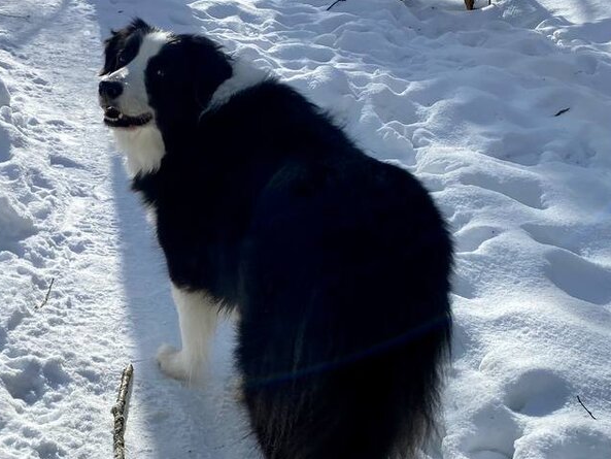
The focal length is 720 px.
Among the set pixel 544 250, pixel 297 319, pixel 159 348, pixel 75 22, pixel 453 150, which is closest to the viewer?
pixel 297 319

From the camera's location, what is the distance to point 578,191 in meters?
4.37

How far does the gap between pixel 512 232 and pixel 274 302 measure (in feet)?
7.26

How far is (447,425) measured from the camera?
8.94 feet

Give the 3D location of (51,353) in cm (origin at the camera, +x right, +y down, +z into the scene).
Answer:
(-104, 51, 282)

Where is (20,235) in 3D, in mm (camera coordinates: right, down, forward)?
(-1441, 28, 3494)

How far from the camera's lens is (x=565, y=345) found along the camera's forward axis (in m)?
3.08

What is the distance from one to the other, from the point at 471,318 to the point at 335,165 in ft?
4.49

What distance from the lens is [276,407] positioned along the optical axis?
1.95m

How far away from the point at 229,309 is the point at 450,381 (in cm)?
94

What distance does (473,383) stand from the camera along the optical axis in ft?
9.52

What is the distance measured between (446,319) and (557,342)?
4.00 ft

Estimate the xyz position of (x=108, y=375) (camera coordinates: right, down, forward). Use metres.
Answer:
(-0.80, 0.59, 2.82)

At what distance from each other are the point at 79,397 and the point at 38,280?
797 mm

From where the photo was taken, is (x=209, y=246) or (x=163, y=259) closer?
(x=209, y=246)

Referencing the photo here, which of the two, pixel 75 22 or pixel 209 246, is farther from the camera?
pixel 75 22

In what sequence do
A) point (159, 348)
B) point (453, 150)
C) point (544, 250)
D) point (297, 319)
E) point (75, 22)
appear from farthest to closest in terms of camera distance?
point (75, 22)
point (453, 150)
point (544, 250)
point (159, 348)
point (297, 319)

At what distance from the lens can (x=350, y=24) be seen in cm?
687

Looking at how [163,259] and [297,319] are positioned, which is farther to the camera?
[163,259]

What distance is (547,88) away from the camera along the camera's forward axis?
556 centimetres

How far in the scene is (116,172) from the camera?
4.29 m

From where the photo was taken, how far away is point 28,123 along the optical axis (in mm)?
4590

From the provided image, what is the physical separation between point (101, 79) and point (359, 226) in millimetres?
1398
